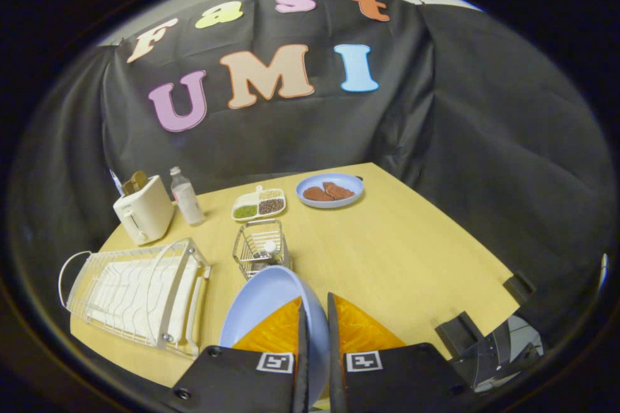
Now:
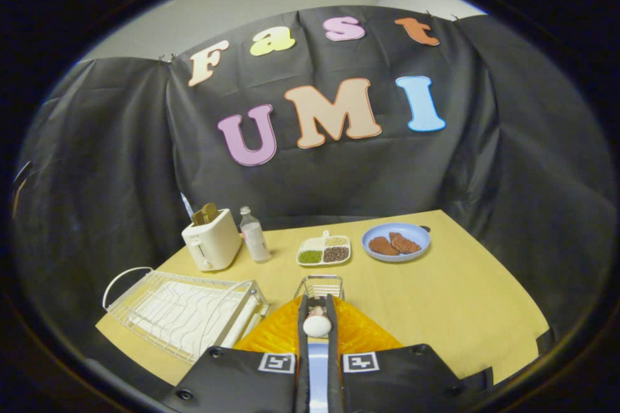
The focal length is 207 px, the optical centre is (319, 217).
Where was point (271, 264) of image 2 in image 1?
[207, 225]
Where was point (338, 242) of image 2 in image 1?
[272, 195]
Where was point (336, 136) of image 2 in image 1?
[268, 95]
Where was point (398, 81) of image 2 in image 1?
[336, 48]
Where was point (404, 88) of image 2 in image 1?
[341, 53]
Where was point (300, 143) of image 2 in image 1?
[231, 104]
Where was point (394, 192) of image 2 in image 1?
[324, 148]
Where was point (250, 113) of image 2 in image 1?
[182, 80]
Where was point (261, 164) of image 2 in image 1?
[190, 128]
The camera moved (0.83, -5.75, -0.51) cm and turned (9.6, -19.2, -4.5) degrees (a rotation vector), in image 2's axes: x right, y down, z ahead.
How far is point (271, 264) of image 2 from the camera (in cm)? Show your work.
Match in image 1: (207, 225)
Lens distortion: too large to triangulate
Depth by eye ≈ 59.5 cm
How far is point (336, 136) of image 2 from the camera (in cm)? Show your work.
Match in image 1: (268, 95)
Lens distortion: too large to triangulate
Depth by eye ≈ 77.0 cm
